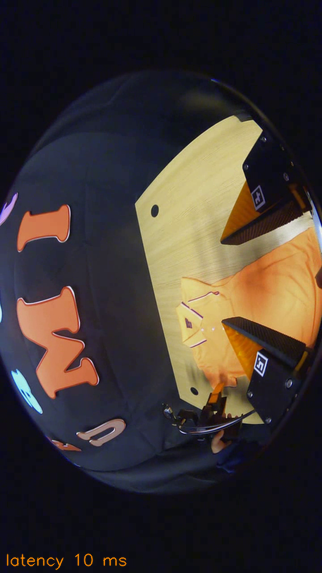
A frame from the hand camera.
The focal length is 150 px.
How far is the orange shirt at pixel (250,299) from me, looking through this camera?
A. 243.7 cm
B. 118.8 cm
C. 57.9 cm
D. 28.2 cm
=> D
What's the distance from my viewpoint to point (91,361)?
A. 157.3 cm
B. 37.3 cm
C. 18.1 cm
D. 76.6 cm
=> B
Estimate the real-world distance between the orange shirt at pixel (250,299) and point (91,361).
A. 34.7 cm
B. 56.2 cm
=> B
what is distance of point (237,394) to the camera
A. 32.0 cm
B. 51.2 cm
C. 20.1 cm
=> A
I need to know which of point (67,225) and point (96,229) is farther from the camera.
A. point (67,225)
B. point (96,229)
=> B
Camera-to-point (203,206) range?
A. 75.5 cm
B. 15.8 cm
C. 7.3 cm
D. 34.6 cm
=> D
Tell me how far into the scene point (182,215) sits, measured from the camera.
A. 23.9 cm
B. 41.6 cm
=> B
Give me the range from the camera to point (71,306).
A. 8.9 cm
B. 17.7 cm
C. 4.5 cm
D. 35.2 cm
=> D
